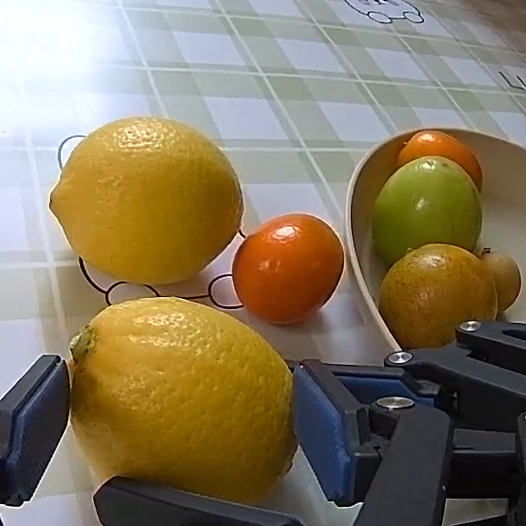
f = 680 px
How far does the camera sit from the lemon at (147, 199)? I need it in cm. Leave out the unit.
20.6

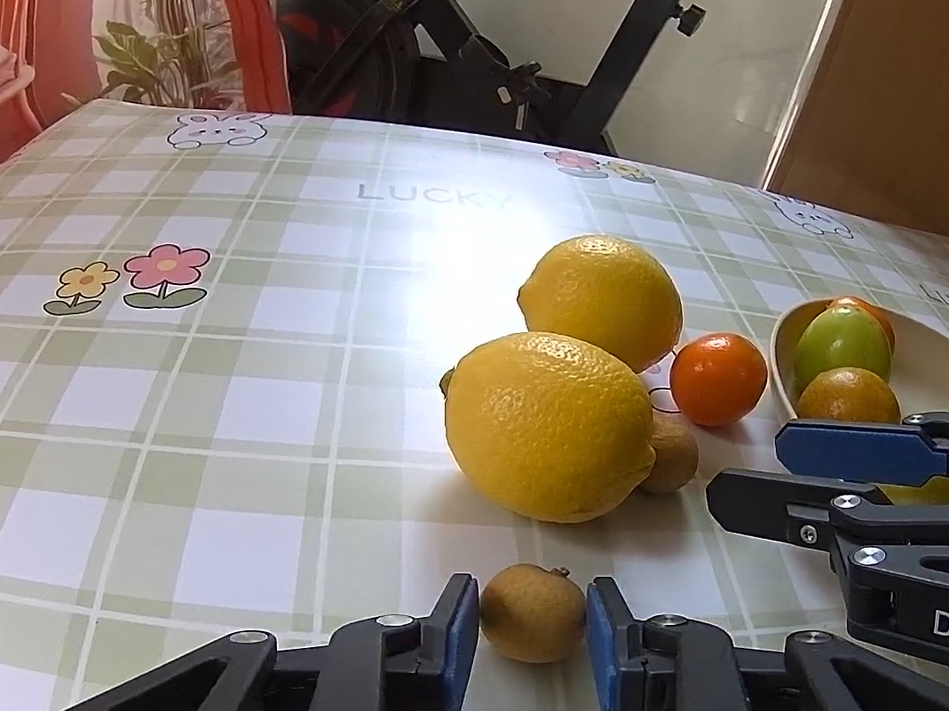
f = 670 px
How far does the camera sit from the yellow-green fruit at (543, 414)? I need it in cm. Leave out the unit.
18.0

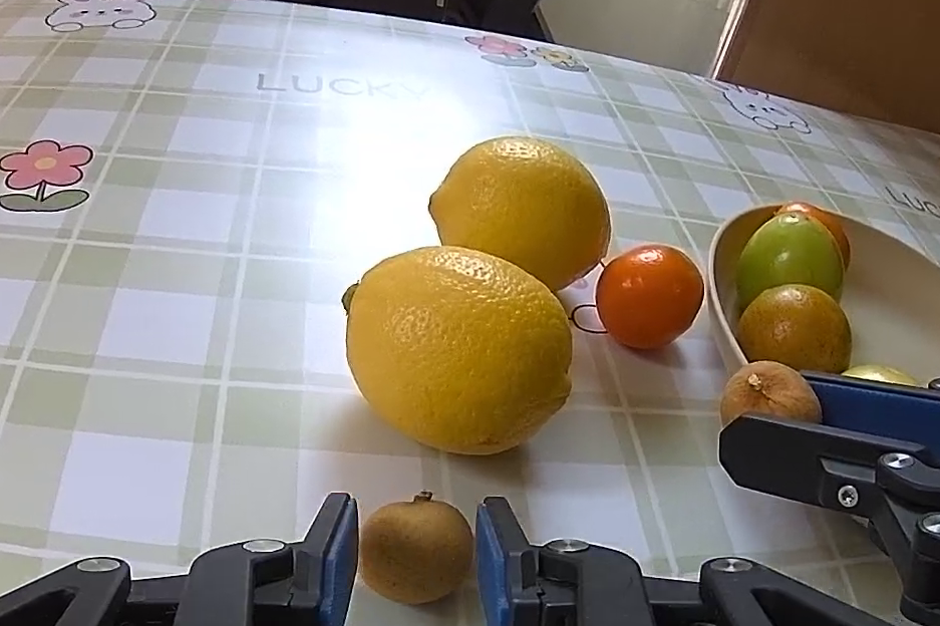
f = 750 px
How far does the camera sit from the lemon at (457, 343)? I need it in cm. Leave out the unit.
18.7

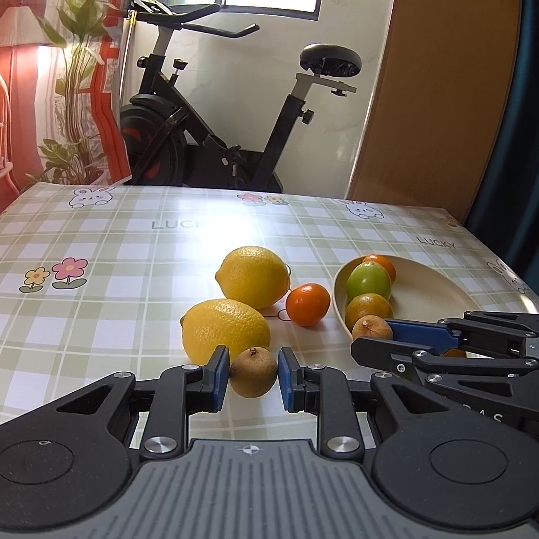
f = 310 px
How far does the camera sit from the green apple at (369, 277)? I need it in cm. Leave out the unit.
27.4

